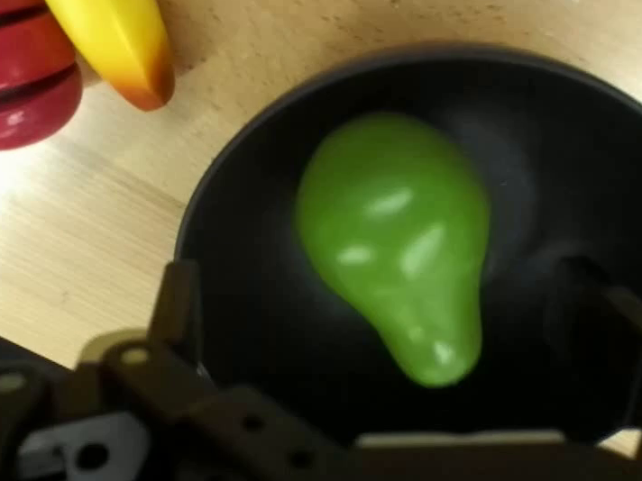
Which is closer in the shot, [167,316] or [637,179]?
[167,316]

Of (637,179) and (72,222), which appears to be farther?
(72,222)

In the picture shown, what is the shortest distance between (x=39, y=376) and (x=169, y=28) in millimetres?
175

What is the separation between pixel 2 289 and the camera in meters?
0.312

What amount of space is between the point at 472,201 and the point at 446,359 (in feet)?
0.183

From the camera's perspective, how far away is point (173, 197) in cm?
28.0

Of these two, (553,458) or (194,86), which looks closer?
(553,458)

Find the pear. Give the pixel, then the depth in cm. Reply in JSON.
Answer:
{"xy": [392, 203], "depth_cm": 20.3}

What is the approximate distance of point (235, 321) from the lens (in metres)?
0.249

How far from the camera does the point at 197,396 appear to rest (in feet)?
0.318

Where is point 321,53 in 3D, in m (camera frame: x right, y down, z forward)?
(0.000, -0.068, 0.246)

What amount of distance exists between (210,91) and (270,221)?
0.183 feet

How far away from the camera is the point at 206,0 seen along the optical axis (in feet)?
0.790

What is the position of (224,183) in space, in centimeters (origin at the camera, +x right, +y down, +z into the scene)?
(-3.1, -1.8, 21.3)

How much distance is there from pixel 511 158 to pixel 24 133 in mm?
174

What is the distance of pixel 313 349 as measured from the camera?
27.3 centimetres

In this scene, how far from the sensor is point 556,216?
253mm

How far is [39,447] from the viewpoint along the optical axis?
0.095 meters
